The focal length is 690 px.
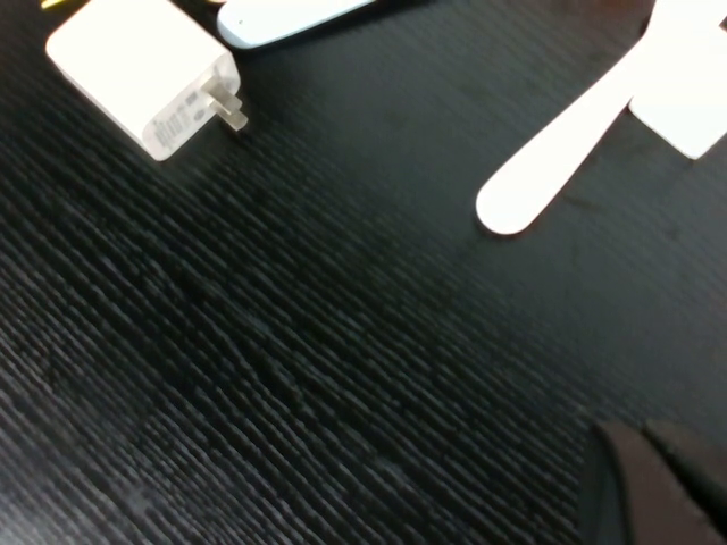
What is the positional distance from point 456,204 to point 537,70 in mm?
69

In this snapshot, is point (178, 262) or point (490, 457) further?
point (178, 262)

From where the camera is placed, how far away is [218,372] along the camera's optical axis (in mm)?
252

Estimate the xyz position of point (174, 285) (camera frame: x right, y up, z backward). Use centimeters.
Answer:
(-7.0, 0.1, -26.0)

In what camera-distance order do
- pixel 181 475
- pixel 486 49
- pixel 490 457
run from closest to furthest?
1. pixel 490 457
2. pixel 181 475
3. pixel 486 49

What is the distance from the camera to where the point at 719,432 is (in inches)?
9.80

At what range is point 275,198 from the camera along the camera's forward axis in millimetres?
269

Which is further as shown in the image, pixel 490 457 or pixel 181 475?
pixel 181 475

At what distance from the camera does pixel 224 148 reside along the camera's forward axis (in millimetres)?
275

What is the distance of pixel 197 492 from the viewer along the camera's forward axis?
0.24m

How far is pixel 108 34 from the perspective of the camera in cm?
25.4

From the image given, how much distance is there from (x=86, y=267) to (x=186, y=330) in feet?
0.15

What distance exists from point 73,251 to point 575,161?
196 mm

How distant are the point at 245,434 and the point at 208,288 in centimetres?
5.6

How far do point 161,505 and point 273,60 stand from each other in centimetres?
17.8

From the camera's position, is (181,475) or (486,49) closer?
(181,475)

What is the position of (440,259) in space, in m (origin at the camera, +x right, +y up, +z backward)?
(0.030, 0.011, -0.264)

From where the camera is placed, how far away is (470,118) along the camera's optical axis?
0.917 feet

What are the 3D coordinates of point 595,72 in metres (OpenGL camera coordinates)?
(0.096, 0.089, -0.285)

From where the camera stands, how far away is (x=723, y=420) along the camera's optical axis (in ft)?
0.82

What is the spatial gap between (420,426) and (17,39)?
22.7 centimetres

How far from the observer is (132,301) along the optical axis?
25.8 cm

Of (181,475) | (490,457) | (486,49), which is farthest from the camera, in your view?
(486,49)
